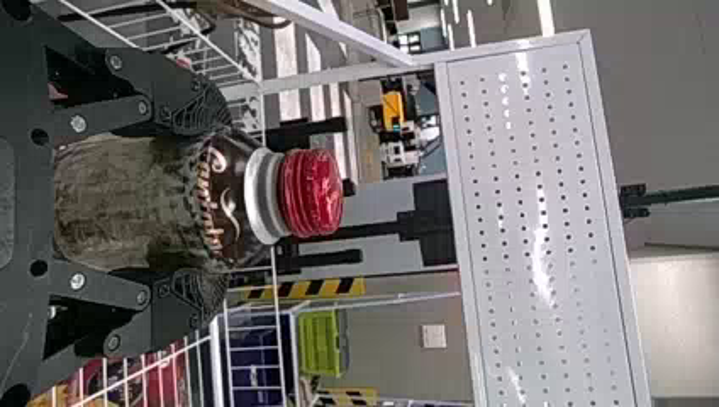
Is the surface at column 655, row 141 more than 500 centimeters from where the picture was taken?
No
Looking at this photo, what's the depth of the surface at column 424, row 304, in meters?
Approx. 2.054 meters
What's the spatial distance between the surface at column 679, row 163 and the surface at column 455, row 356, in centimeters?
Approx. 170.7 centimeters
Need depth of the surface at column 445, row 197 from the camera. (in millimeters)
Approx. 1429 millimeters
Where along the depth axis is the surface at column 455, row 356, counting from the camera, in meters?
Approx. 1.982 meters
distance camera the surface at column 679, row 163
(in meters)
Approx. 2.103 meters
